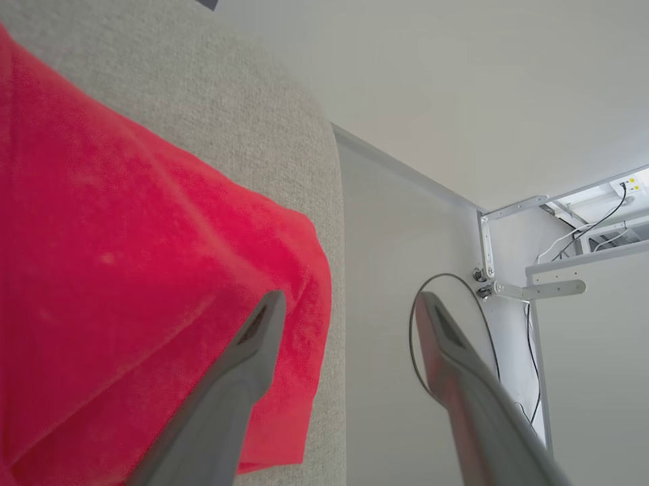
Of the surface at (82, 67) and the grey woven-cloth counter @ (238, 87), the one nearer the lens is the surface at (82, 67).
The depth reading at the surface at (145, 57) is twenty-one centimetres.
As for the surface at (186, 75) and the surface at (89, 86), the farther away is the surface at (186, 75).
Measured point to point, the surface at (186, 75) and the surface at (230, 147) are five centimetres apart.
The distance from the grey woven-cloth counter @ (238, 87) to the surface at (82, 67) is ten centimetres.
